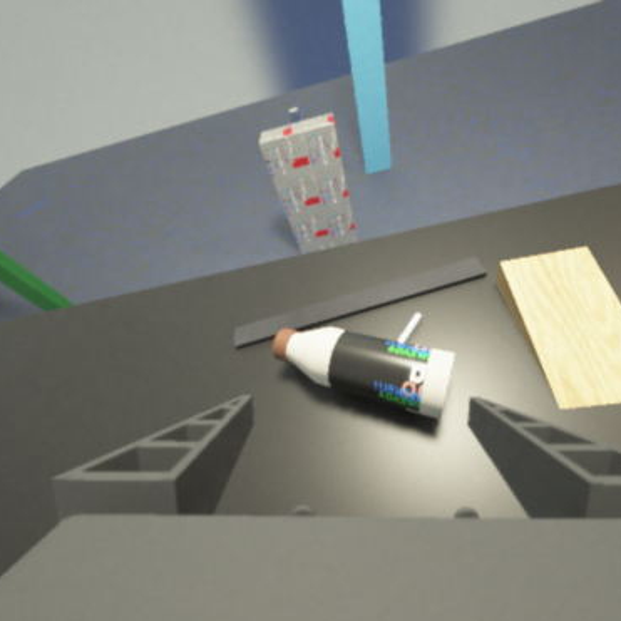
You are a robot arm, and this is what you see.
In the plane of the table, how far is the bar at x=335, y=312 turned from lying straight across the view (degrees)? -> About 8°.
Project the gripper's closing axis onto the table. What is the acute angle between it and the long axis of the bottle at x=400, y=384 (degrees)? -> About 22°.
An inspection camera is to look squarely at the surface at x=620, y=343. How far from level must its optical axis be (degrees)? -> About 79°.
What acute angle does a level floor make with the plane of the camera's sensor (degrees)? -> About 43°.
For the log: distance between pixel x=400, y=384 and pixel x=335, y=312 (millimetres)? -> About 123 mm.
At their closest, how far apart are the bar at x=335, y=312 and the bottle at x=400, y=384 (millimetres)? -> About 21 mm.
